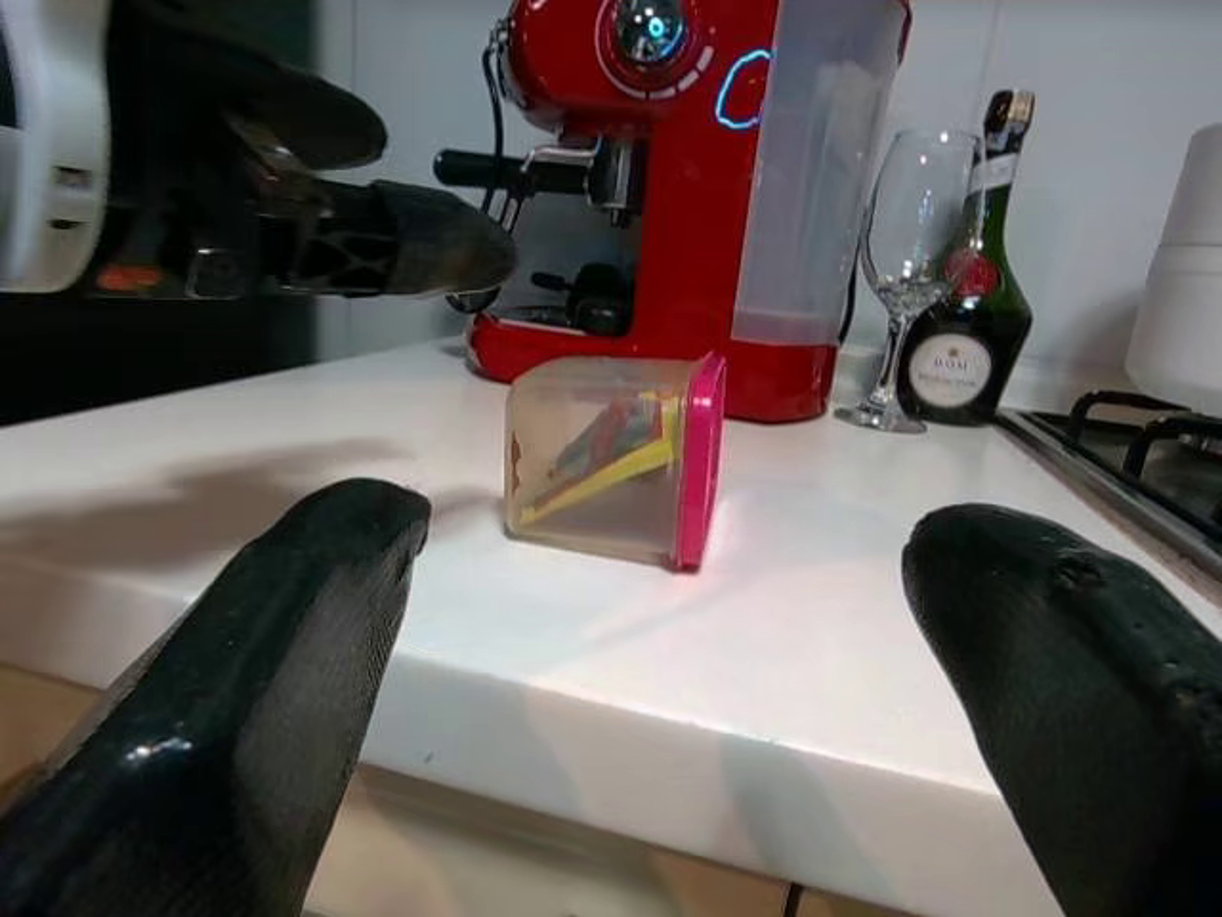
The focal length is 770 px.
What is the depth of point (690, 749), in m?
0.180
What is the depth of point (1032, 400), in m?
0.674
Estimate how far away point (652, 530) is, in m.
0.257
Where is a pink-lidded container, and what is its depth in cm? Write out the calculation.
Location: (608, 459)
Endpoints: (504, 450), (718, 464)
Apparent span = √((718 - 504)² + (464 - 450)²) = 214 px
Physical span ≈ 7.5 cm
Distance from the camera = focal length × physical span / apparent span = 770 × 7.5 / 214 = 27.0 cm
